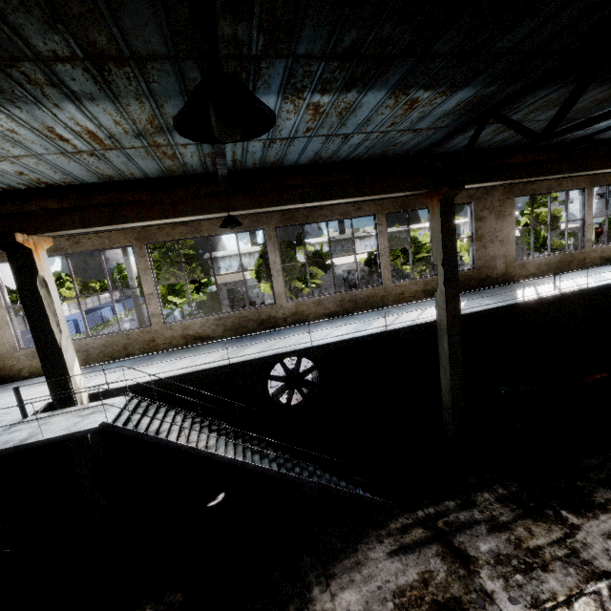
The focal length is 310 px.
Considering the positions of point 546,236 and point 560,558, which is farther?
point 546,236

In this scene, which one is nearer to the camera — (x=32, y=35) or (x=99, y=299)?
(x=32, y=35)

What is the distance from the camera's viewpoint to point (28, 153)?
6.52 meters

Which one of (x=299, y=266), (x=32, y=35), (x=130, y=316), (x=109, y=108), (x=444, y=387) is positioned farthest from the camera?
(x=130, y=316)

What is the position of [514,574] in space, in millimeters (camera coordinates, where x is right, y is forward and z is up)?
(4062, 5949, -5233)

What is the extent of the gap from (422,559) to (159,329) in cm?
922

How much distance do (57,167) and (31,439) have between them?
20.5 ft

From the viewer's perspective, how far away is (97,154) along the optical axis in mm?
7082

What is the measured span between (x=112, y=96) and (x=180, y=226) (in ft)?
15.7

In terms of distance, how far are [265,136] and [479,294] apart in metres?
9.63

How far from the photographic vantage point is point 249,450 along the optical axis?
23.0 feet

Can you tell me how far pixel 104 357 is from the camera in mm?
9680

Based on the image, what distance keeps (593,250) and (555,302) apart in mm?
2901

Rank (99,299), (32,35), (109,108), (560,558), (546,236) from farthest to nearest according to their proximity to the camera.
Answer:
(99,299) → (546,236) → (560,558) → (109,108) → (32,35)

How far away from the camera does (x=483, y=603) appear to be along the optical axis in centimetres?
553

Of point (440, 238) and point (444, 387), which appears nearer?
point (440, 238)

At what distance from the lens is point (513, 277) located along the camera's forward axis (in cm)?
1284

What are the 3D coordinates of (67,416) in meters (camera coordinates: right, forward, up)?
(-4.91, 6.30, -2.29)

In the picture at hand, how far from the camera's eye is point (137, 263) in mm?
9508

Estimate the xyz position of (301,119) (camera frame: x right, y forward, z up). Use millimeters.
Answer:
(-97, 6879, 4181)

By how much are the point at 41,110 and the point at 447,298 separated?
965 cm

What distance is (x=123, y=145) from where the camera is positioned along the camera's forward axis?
6840 mm

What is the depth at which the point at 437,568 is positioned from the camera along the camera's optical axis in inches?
246
